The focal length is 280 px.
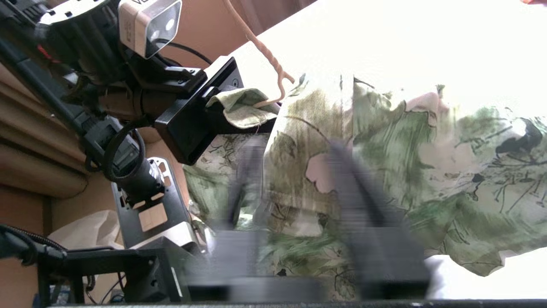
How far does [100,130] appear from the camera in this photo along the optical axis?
52.0 cm

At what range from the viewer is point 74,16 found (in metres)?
0.22

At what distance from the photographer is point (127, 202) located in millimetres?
681

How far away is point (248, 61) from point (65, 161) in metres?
1.52

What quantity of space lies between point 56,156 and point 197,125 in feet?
6.04

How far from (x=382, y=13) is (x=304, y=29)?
0.22m

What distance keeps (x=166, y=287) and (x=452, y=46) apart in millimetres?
771

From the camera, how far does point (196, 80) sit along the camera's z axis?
0.24 meters

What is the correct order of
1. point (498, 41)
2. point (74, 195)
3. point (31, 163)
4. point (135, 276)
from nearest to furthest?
point (135, 276)
point (498, 41)
point (31, 163)
point (74, 195)

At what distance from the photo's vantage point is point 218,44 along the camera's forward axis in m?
1.61

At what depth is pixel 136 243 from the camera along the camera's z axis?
0.63 metres

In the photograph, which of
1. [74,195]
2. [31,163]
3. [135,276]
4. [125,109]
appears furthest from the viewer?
[74,195]

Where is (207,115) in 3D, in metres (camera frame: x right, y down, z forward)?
(-0.060, -0.035, 0.248)

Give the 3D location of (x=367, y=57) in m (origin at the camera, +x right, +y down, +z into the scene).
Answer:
(0.243, -0.252, 0.708)

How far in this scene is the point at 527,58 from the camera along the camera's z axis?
23.07 inches

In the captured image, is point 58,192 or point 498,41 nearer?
point 498,41

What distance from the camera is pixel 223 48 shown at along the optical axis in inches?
64.27

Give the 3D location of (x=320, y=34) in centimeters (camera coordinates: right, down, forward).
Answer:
(13.3, -34.6, 78.7)

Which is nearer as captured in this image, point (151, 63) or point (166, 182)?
point (151, 63)

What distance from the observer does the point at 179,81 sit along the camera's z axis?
0.777ft

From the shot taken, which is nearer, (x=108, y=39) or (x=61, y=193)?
(x=108, y=39)

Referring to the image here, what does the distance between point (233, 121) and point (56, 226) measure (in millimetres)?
1969

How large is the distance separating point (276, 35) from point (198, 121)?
2.241 feet
